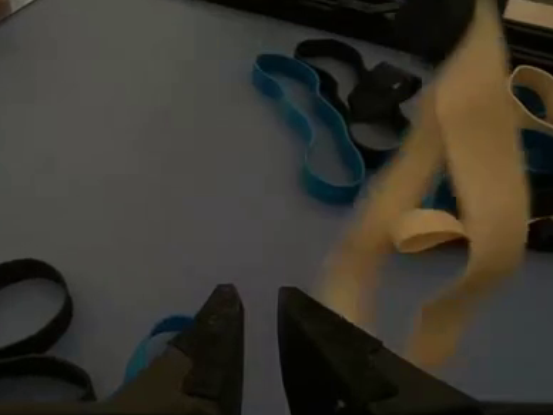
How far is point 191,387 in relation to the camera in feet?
0.193

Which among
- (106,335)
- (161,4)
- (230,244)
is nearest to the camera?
(106,335)

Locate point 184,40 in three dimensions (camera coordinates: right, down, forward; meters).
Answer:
(-0.082, -0.146, 0.405)

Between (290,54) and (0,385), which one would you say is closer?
(0,385)

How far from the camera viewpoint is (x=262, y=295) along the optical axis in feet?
0.792

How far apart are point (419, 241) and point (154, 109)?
20.3 centimetres

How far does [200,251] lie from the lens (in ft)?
0.834

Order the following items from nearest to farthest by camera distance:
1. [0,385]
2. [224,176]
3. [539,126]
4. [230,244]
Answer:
[0,385]
[230,244]
[224,176]
[539,126]

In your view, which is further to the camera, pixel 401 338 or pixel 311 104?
pixel 311 104

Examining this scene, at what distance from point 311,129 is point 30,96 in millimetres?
207

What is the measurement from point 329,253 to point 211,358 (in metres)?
0.204

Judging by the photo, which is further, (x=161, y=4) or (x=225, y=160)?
(x=161, y=4)

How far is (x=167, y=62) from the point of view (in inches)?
14.91

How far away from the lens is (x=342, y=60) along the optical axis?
0.410m

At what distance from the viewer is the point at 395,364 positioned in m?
0.070

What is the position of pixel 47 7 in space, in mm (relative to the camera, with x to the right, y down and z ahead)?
(-214, -187, 415)

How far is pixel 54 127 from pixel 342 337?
0.955 feet

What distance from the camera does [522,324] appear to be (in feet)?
0.841

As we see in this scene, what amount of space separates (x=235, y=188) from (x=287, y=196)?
33 mm

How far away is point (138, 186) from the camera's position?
0.922 ft

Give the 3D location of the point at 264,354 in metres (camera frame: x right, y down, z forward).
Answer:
(-0.006, 0.071, 0.220)

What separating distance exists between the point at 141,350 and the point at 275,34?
32.3cm

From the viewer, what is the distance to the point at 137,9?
43.3 cm
